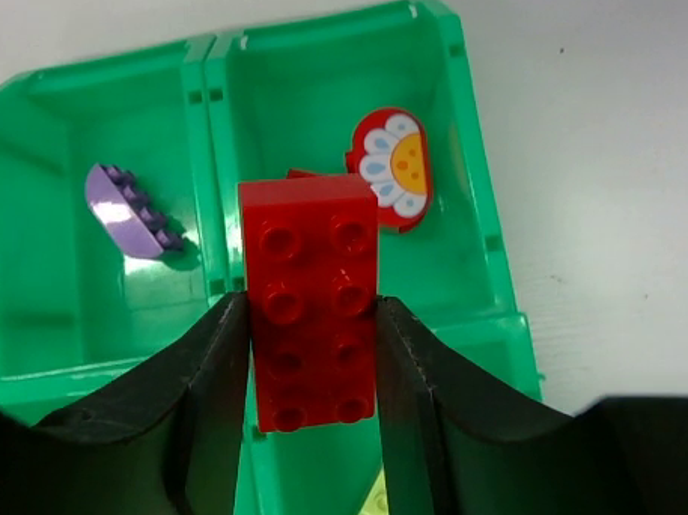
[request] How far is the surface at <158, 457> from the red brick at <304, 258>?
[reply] Roughly 7.5 centimeters
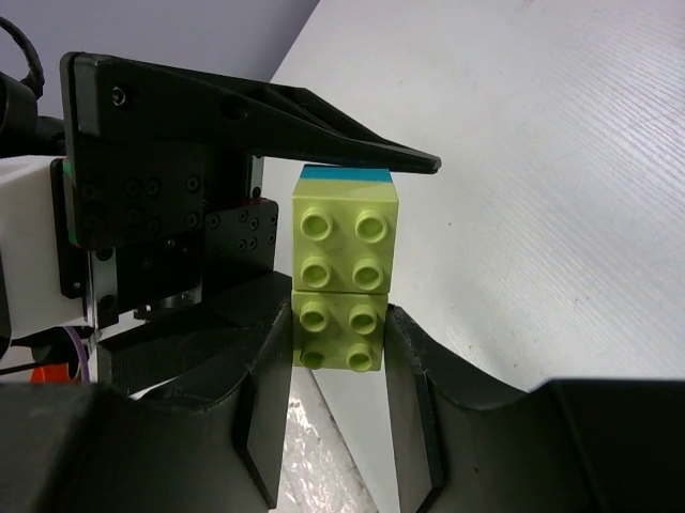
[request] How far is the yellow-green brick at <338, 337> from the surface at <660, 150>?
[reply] Roughly 28.1 centimeters
